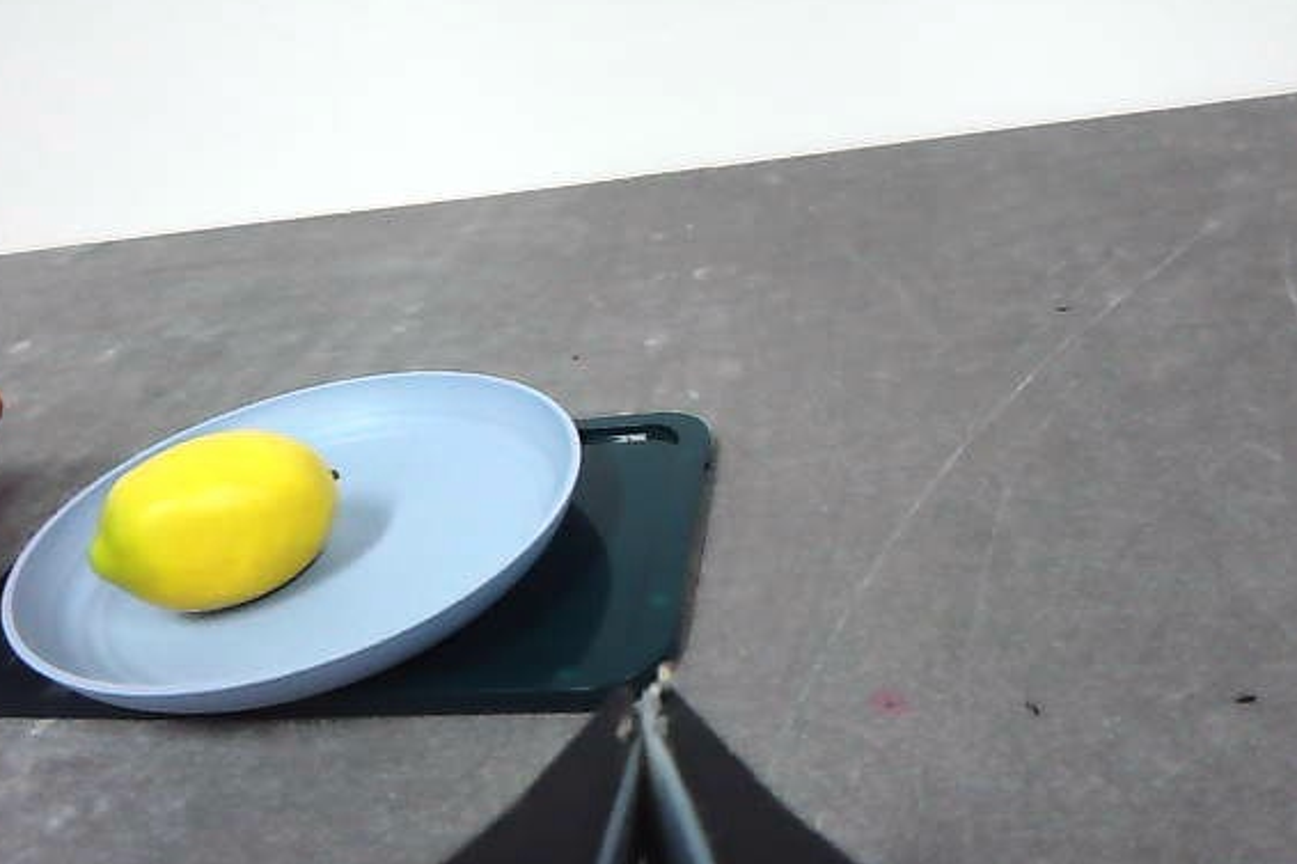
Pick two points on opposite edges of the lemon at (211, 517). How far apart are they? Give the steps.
Real size: about 5.7 cm
Edges: (176, 447), (252, 599)
Apparent size = sqrt((252 - 176)^2 + (599 - 447)^2) = 170 px
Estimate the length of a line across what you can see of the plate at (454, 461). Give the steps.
Real size: about 19.3 cm
Edges: (8, 641), (577, 451)
Apparent size = sqrt((577 - 8)^2 + (641 - 451)^2) = 600 px
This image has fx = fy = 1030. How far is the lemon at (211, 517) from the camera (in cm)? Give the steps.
Distance = focal length * real size / apparent size = 1030 * 5.7 / 170 = 34.5 cm
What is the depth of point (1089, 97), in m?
0.68
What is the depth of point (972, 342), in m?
0.46
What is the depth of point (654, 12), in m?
0.68
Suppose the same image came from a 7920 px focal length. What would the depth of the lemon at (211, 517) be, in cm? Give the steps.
Distance = focal length * real size / apparent size = 7920 * 5.7 / 170 = 265.6 cm
